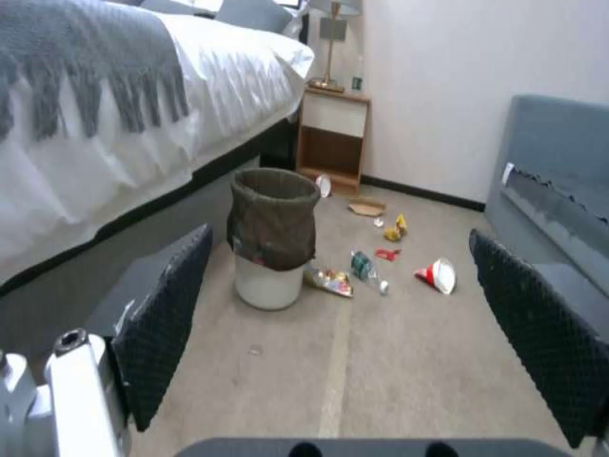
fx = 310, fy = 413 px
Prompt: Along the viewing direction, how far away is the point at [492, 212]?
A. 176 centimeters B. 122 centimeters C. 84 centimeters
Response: A.

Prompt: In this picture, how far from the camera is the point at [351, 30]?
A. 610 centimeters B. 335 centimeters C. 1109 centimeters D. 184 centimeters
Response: D.

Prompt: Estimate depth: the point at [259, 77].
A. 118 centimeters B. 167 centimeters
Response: A.

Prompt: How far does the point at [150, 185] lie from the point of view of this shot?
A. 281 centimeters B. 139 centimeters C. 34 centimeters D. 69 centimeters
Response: D.

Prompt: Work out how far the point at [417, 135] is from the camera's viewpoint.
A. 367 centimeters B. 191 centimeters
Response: B.

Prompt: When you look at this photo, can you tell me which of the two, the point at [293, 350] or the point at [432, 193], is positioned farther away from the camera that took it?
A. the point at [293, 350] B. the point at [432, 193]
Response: B.

